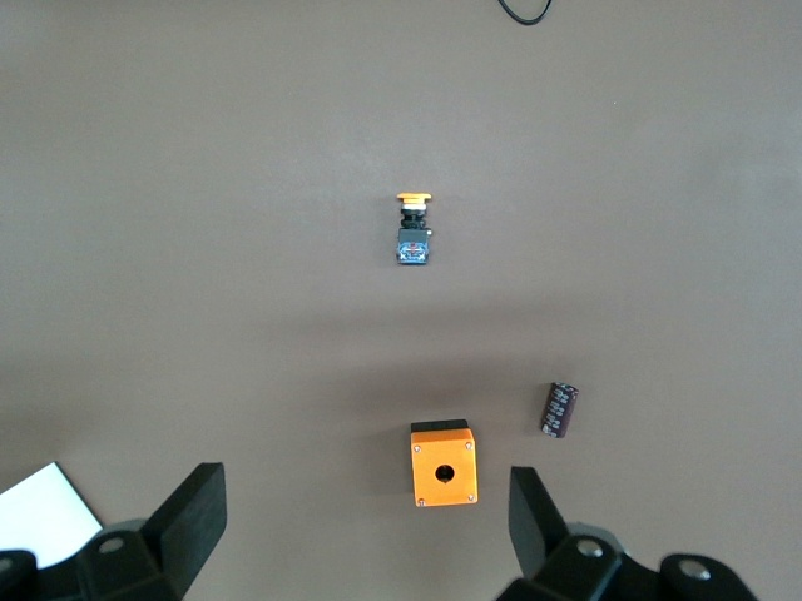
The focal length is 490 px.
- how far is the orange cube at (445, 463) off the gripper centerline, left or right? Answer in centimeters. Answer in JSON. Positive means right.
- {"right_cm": 6.1}
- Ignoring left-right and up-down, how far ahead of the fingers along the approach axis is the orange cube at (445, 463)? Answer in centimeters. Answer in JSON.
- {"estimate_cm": 37.0}
